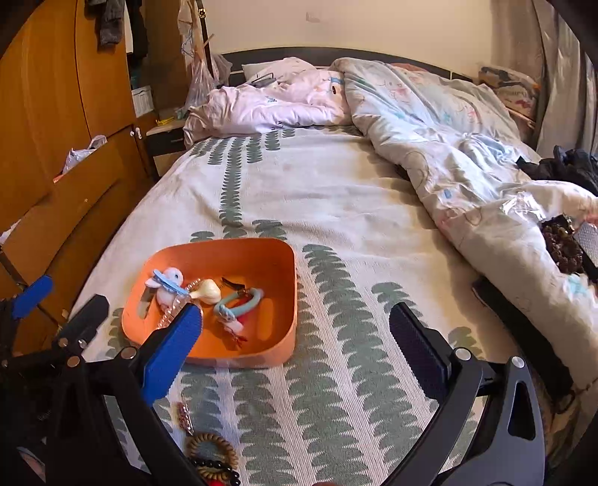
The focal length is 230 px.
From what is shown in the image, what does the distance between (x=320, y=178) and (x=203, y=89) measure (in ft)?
3.44

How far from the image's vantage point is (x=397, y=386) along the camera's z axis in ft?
0.61

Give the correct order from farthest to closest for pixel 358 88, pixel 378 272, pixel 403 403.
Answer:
1. pixel 358 88
2. pixel 378 272
3. pixel 403 403

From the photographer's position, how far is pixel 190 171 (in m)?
0.59

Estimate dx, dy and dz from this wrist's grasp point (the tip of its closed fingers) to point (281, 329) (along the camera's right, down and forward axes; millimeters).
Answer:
(-16, 65, 122)

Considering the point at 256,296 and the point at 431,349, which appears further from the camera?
the point at 256,296

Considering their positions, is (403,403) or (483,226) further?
(483,226)

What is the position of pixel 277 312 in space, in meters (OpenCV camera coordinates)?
(-0.021, 0.087, 0.269)

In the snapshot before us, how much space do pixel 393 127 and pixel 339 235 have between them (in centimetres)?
51.0

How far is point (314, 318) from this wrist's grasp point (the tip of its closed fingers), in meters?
0.13

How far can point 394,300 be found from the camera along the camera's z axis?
0.26 metres

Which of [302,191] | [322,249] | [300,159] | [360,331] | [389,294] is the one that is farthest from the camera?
[300,159]

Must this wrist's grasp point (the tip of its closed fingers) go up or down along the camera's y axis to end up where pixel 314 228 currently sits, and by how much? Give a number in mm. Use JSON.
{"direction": "up", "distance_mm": 56}

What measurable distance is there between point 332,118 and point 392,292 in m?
0.80

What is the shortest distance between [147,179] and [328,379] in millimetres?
1776

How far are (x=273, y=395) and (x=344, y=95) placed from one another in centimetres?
108.2

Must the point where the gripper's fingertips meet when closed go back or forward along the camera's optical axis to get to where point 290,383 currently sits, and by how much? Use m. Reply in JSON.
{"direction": "forward", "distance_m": 0.070}

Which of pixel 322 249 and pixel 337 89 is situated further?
pixel 337 89

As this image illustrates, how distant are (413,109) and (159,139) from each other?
5.035 feet

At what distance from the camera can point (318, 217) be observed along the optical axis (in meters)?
0.40

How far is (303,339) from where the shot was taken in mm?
232

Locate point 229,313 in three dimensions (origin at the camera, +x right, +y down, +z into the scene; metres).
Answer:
(-0.074, 0.082, 0.243)

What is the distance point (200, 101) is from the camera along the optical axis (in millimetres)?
1063

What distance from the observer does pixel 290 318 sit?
0.26 m

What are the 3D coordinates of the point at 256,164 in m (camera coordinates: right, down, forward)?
(-0.105, -0.210, 0.612)

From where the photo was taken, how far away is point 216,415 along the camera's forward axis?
182 mm

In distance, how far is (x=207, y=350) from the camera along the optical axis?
0.777ft
